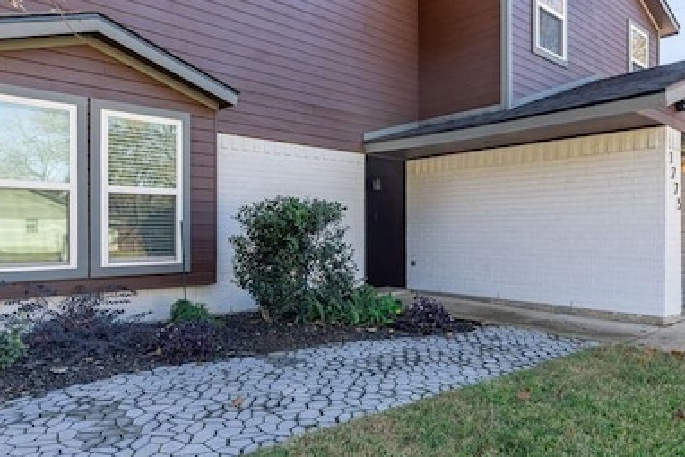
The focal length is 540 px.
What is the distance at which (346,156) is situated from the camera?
916cm

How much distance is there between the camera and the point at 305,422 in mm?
3648

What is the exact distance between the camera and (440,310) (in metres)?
6.94

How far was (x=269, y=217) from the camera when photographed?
6502 mm

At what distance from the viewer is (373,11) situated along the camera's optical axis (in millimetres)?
9646

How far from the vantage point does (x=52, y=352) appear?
16.3 feet

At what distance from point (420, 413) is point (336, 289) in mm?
3281

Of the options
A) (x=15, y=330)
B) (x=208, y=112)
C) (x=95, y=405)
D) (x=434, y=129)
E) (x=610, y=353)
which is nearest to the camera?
(x=95, y=405)

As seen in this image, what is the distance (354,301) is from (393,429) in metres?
3.66

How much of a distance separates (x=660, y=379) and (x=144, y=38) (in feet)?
21.7

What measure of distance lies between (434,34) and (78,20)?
249 inches

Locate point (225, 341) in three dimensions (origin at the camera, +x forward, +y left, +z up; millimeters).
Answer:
(5862, 1269, -1225)

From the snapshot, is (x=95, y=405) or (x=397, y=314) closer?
(x=95, y=405)

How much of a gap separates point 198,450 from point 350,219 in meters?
6.28

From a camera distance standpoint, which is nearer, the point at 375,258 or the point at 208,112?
the point at 208,112

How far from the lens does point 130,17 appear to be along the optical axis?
6971 mm

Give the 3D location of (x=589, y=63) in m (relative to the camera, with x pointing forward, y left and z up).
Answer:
(10.81, -4.96, 3.31)

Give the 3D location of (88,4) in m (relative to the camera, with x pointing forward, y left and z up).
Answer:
(6.63, 3.07, 2.71)

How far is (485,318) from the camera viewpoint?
25.4 feet

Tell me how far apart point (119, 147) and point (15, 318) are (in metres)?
2.25

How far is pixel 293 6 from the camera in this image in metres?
8.57

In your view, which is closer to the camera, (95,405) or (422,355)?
(95,405)

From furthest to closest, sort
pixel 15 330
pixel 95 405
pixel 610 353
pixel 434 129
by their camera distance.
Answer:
1. pixel 434 129
2. pixel 610 353
3. pixel 15 330
4. pixel 95 405
